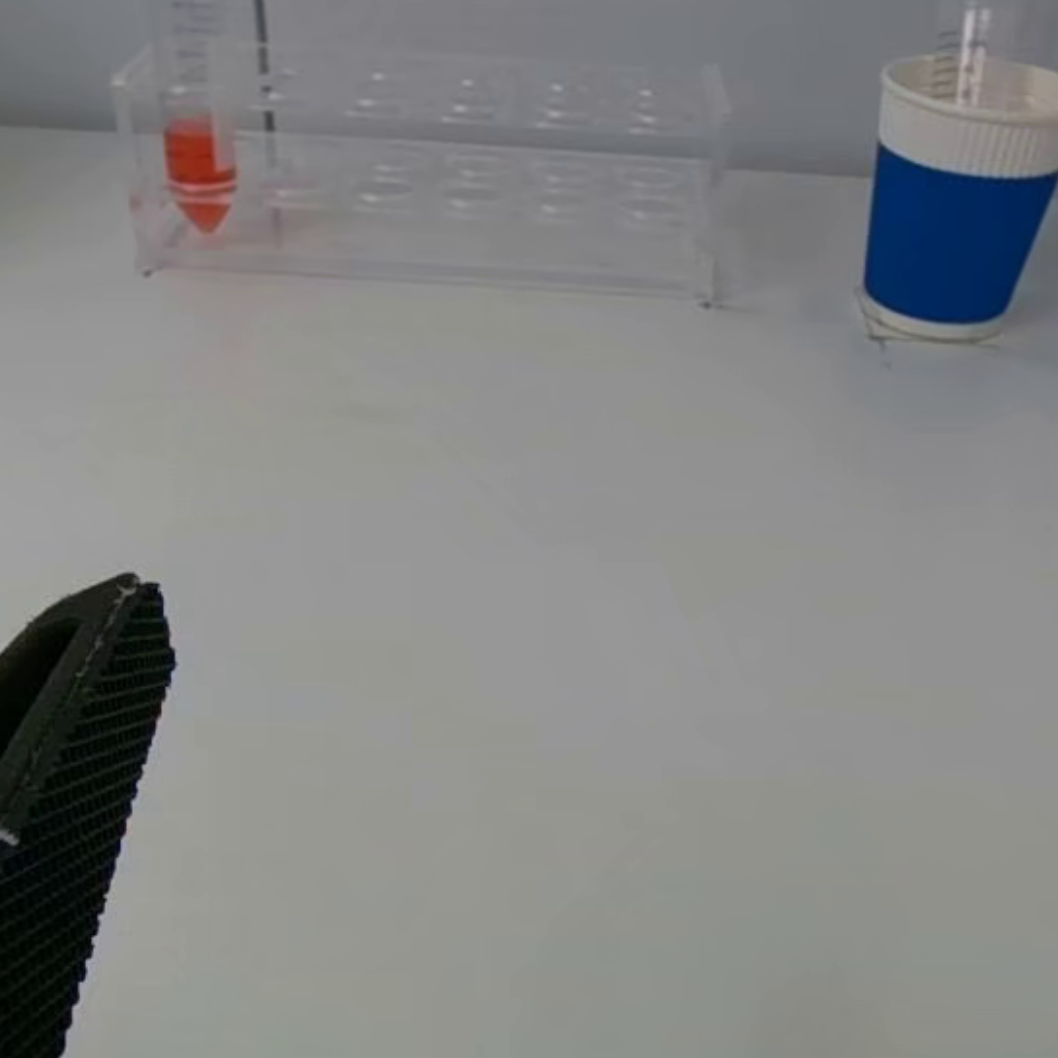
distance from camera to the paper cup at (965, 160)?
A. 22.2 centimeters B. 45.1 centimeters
B

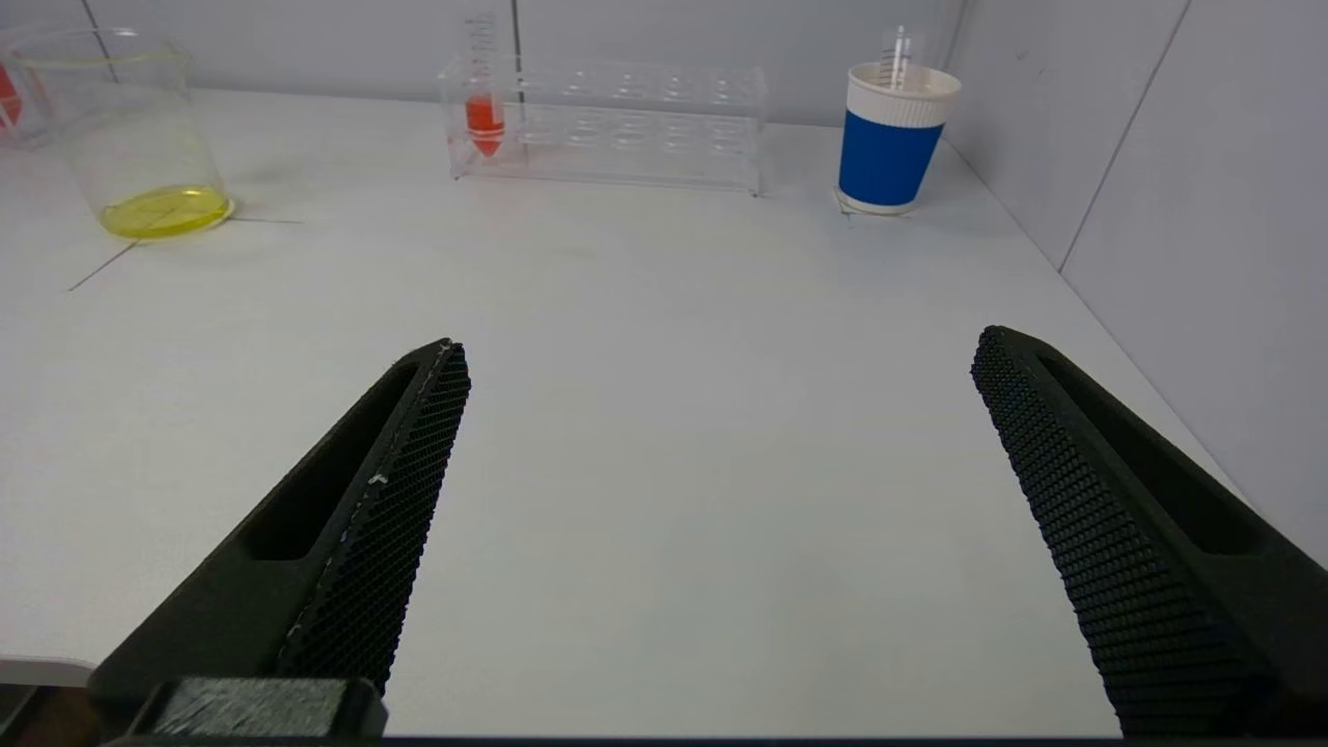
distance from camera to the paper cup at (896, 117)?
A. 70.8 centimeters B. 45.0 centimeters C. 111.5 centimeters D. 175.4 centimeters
B

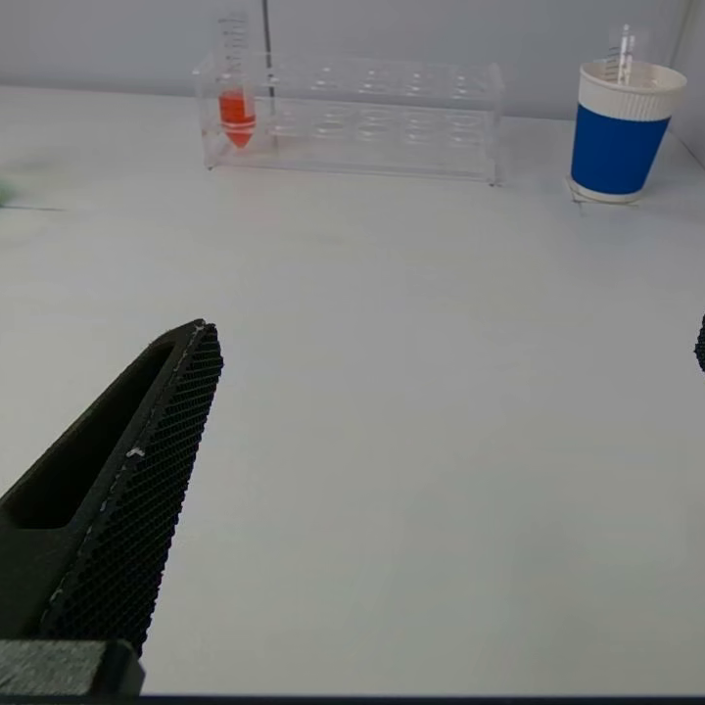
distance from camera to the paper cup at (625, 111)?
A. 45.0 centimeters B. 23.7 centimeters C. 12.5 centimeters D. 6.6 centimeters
A

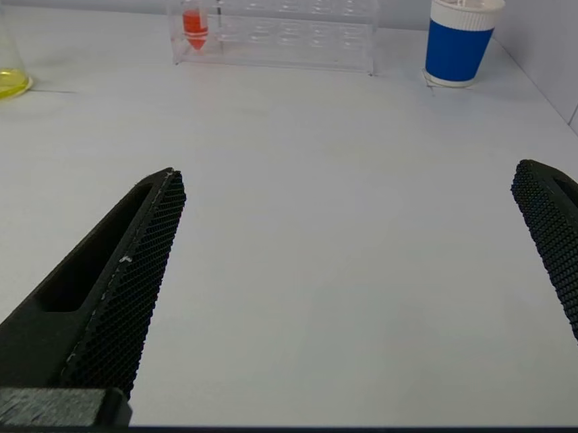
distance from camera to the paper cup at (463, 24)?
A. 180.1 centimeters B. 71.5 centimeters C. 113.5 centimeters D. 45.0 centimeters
D

